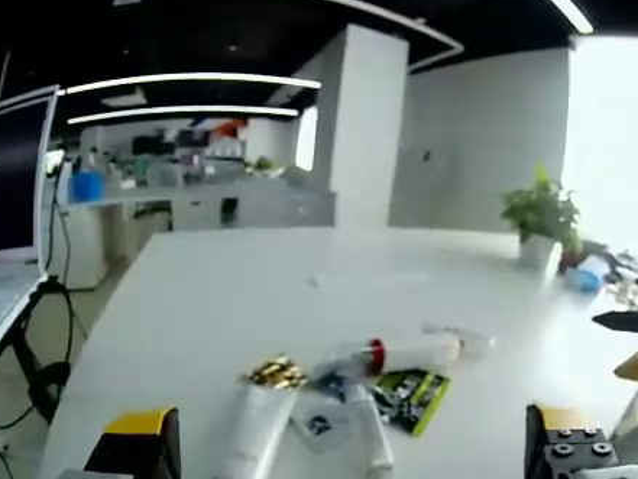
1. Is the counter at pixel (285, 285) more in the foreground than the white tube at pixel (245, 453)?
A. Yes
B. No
B.
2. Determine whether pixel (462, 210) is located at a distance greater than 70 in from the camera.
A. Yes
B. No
A.
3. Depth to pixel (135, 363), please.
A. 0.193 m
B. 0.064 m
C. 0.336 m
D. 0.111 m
C.
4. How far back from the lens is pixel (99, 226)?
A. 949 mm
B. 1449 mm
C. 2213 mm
C.
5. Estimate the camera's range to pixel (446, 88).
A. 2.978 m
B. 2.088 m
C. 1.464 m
A.
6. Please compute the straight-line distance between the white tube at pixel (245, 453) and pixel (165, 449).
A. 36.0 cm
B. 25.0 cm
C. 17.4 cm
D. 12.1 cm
C.
